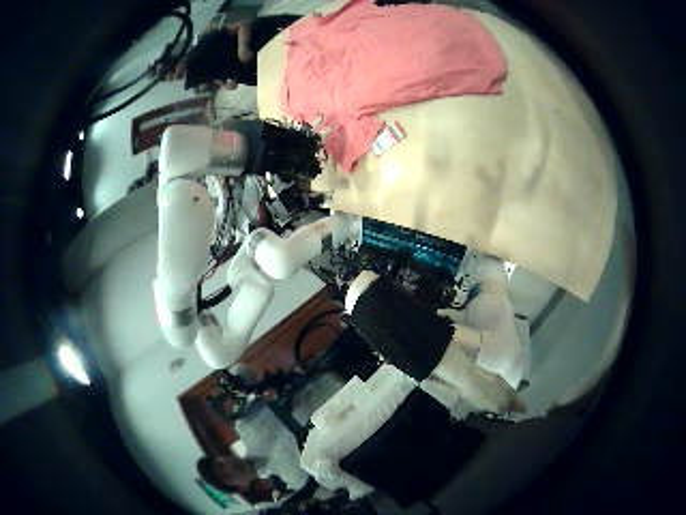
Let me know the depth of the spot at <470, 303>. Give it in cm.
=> 22.9
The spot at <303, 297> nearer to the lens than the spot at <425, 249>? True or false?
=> False.
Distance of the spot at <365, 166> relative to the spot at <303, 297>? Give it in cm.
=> 167.6
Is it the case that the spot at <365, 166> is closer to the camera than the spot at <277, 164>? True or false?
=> False.
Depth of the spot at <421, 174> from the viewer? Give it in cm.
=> 30.7
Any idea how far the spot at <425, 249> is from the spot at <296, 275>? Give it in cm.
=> 189.5
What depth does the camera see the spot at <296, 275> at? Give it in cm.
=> 212.2
